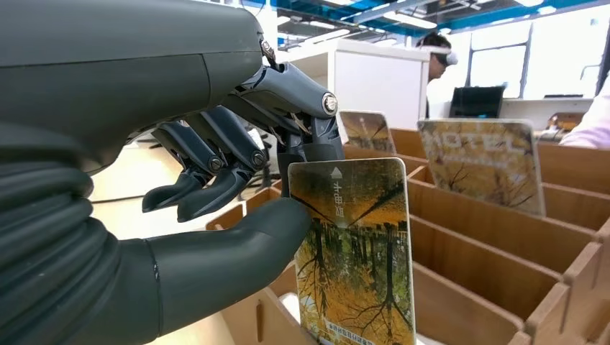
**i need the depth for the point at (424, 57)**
About 19.7 in

